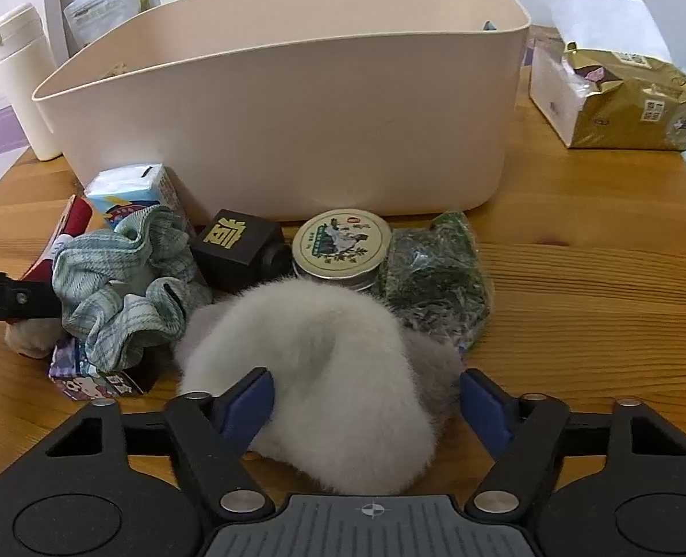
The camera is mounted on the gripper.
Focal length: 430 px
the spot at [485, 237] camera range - 239 millimeters
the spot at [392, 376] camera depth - 137 millimeters
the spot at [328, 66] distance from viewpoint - 167 millimeters
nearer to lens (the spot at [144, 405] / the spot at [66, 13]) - the spot at [144, 405]
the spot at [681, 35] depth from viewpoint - 451 millimeters
